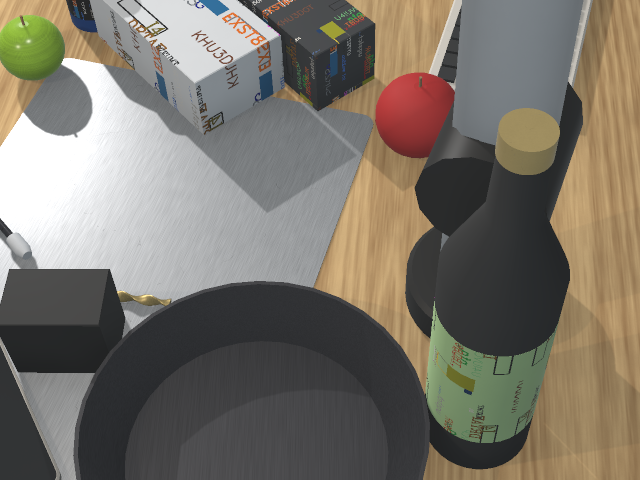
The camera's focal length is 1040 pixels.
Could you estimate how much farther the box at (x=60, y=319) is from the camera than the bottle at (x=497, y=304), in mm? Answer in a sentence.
The box at (x=60, y=319) is farther by 159 mm.
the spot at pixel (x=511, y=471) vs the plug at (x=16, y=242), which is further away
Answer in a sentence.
The more distant is the plug at (x=16, y=242).
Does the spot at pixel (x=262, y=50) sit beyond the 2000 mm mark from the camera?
Nope
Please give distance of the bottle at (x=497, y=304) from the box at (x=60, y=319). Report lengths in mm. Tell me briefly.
~324 mm
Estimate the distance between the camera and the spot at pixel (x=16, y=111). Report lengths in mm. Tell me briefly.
Roughly 961 mm from the viewpoint.
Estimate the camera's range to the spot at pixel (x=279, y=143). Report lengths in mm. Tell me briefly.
924 mm, roughly.
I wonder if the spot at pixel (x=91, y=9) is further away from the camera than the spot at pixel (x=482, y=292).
Yep
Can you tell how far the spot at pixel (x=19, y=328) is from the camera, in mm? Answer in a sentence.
Its depth is about 737 mm.
